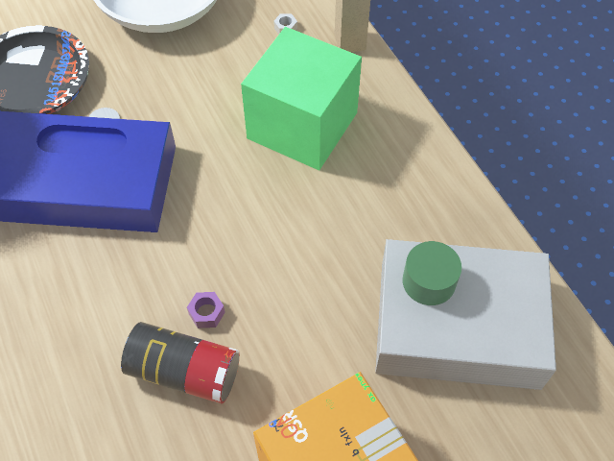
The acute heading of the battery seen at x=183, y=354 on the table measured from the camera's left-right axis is 17 degrees.
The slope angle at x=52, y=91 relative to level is 0 degrees.
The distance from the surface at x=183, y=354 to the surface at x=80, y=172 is 12.3 centimeters.
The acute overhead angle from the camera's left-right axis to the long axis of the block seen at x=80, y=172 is 5 degrees.
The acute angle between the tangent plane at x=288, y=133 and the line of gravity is 0 degrees.
